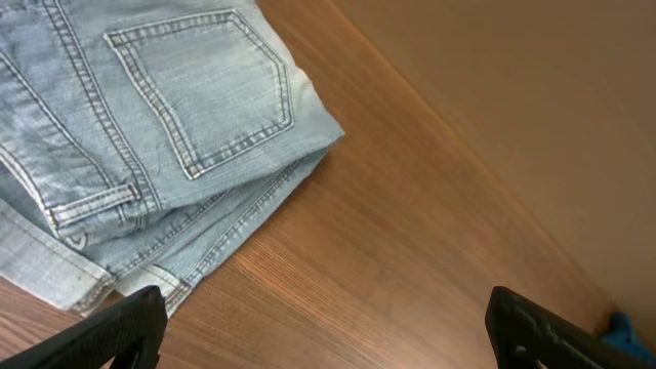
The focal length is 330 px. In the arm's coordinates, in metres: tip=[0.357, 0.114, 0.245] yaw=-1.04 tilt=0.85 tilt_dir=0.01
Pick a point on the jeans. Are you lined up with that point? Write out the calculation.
Jeans: at (169, 128)
Spot straight below the gripper: (193, 280)
Offset right in the picture ≈ -0.039 m
Offset up in the picture ≈ 0.117 m
Picture right, in the arm's axes = (cos(yaw), sin(yaw)) = (cos(-1.04), sin(-1.04)) = (0.506, -0.862)
Picture up, in the arm's axes = (-sin(yaw), cos(yaw)) = (0.862, 0.506)
Move = offset right · picture right + offset up · picture up = -0.039 · (0.506, -0.862) + 0.117 · (0.862, 0.506) = (0.081, 0.093) m
Target = tip + move = (0.357, 0.114) + (0.081, 0.093) = (0.438, 0.207) m
Distance to move = √(0.081² + 0.093²) = 0.123 m
Lined up (within 0.02 m)? 0.123 ≥ 0.02, so no
